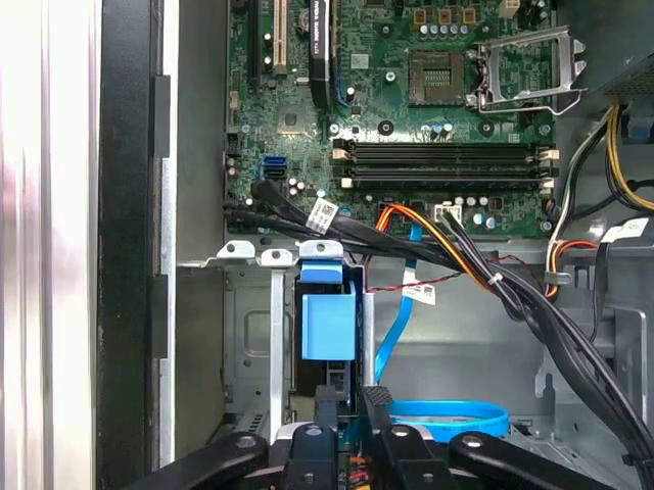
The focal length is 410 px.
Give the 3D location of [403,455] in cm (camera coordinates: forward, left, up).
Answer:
(9.9, -1.9, -5.1)

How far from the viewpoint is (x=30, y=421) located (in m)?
0.33

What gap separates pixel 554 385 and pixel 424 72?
0.770ft

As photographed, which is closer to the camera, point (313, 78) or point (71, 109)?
point (313, 78)

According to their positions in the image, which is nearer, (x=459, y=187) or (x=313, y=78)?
(x=313, y=78)

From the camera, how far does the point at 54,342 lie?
32.6 cm

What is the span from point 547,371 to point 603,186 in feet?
0.51

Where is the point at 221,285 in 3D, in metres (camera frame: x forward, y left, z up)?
(0.311, 0.079, -0.028)

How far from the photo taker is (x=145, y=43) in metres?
0.15

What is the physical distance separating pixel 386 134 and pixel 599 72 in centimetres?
14.1

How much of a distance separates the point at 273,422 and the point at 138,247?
8.7 centimetres

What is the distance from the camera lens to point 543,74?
299 mm

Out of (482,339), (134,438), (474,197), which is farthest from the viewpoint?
(482,339)

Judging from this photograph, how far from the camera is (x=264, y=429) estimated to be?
0.27 meters

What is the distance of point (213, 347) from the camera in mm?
286

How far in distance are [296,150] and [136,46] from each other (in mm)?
163

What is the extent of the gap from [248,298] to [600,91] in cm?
28.5

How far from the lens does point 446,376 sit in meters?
0.32

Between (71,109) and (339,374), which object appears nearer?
(339,374)

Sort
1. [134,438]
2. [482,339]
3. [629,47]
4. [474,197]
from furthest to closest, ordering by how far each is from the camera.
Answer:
1. [482,339]
2. [474,197]
3. [629,47]
4. [134,438]

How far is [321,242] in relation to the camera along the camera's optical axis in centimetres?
16.2

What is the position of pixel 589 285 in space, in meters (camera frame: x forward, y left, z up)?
(0.250, -0.165, -0.022)

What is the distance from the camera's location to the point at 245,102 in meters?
0.31
